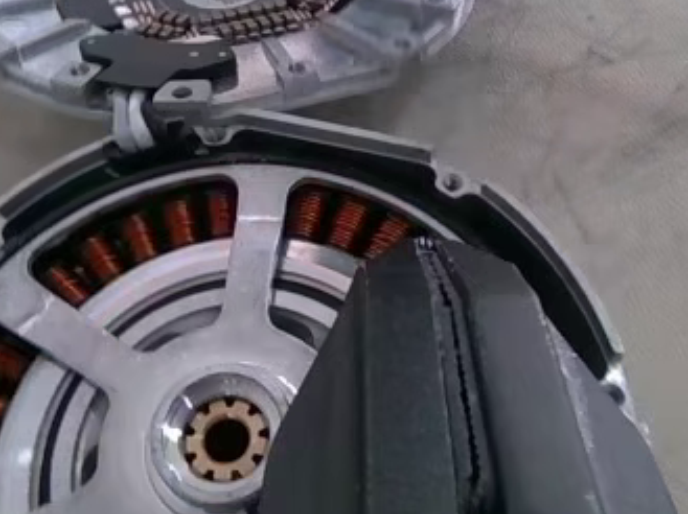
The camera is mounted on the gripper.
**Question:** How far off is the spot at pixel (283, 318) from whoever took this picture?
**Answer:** ~4 inches.

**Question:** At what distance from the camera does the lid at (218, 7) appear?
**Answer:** ~5 inches.

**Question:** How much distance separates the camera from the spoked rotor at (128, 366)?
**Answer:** ~4 inches.

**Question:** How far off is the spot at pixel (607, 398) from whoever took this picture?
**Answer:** ~3 inches.

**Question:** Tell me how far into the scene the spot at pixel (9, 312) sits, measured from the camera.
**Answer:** ~4 inches.

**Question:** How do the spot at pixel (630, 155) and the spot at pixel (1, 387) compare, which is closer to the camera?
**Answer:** The spot at pixel (1, 387).

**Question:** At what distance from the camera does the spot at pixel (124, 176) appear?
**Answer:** ~5 inches.

